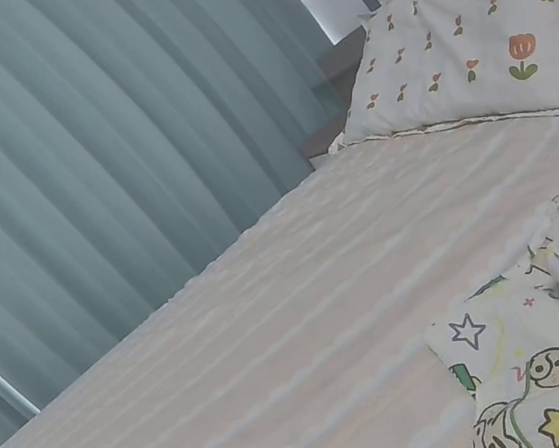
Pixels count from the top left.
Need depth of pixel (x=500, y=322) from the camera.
approximately 24.0 cm
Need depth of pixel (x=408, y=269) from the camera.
approximately 40.0 cm
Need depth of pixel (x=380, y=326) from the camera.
approximately 34.3 cm
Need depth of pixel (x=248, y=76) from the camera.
approximately 134.3 cm
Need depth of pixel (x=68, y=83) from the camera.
approximately 109.6 cm
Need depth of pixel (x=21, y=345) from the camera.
approximately 104.6 cm
